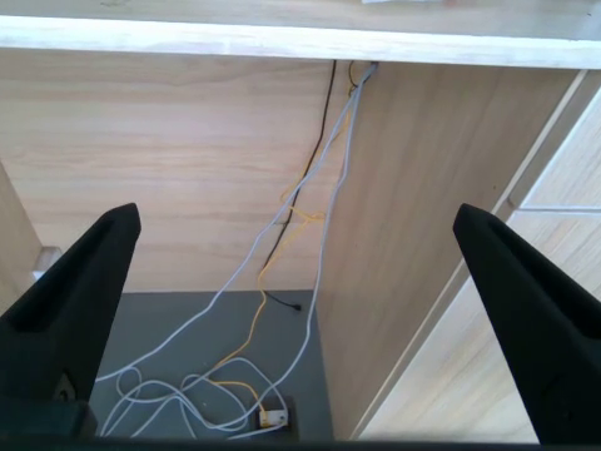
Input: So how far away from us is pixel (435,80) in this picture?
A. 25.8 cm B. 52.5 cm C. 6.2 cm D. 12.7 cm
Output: B.
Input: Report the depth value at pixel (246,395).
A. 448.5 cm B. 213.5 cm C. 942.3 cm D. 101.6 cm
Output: D.
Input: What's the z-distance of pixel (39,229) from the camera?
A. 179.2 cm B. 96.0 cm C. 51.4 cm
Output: B.
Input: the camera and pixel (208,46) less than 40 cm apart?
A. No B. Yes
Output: B.
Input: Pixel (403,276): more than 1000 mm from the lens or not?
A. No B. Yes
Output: A.
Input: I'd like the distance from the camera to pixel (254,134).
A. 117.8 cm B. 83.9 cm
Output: B.
